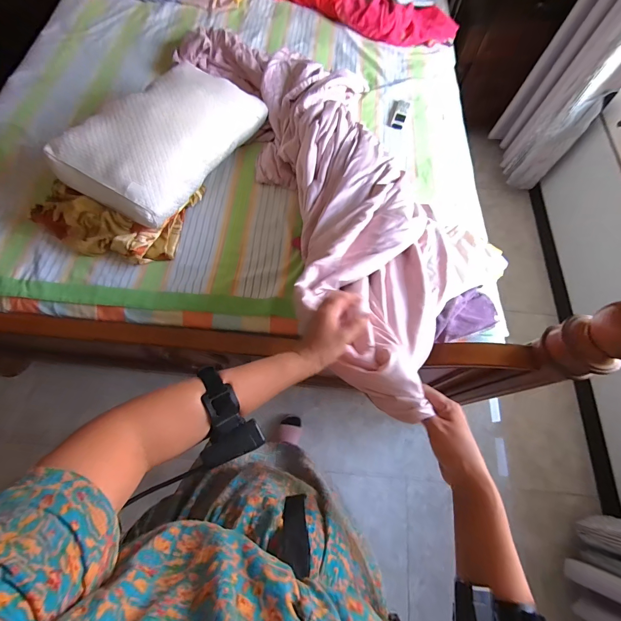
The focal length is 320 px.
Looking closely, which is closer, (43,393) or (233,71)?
(233,71)

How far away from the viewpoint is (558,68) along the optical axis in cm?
155.5

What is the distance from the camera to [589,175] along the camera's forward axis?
1.515 m

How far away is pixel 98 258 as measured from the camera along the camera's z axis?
90.3 cm

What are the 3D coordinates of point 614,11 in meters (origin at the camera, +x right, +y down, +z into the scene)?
(1.177, -1.156, 1.244)

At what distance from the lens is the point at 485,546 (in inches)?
13.63

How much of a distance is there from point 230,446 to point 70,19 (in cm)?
199.3

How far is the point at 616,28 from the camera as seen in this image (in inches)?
47.59

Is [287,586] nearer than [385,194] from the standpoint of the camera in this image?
Yes

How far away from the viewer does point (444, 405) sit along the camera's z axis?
1.382 ft

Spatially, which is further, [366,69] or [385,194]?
[366,69]

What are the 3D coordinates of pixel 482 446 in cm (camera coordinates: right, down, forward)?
(80.6, 63.7, 150.6)

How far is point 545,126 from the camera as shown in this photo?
1560 millimetres

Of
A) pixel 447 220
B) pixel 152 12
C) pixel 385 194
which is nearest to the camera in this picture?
pixel 385 194

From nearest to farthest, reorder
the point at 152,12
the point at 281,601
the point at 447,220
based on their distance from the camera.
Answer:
the point at 281,601
the point at 447,220
the point at 152,12

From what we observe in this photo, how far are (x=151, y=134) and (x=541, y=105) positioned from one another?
187.9cm

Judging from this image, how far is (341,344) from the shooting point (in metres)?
0.444

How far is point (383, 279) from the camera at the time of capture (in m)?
0.665

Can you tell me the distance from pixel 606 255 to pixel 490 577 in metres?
1.638

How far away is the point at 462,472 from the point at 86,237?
100.6 cm

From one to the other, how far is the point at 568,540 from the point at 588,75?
188.2 centimetres

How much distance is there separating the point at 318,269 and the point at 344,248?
91mm

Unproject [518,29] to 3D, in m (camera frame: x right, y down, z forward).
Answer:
(1.126, -1.525, 1.745)
